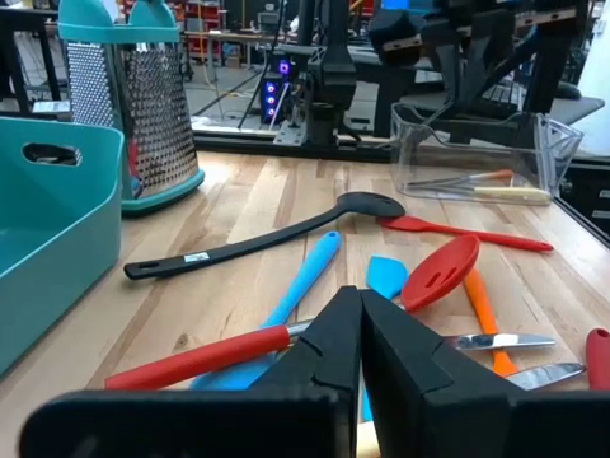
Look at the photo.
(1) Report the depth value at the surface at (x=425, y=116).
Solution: 76.7 cm
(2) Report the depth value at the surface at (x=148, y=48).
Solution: 45.3 cm
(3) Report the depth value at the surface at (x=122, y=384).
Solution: 24.7 cm
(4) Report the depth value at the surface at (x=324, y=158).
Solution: 74.0 cm
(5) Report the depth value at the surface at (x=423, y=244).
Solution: 46.9 cm
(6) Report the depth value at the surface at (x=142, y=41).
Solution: 44.7 cm
